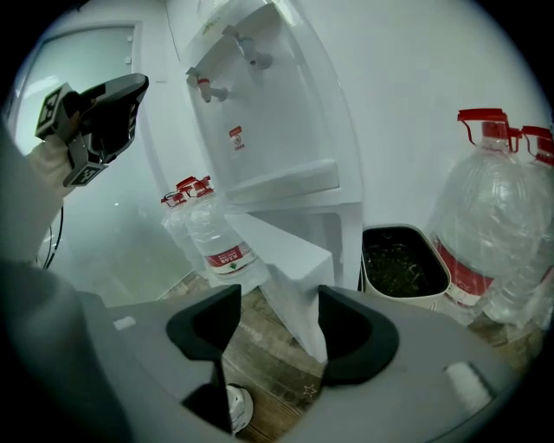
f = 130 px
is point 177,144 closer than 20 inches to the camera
No
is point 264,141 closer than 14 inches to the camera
Yes
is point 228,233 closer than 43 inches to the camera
Yes
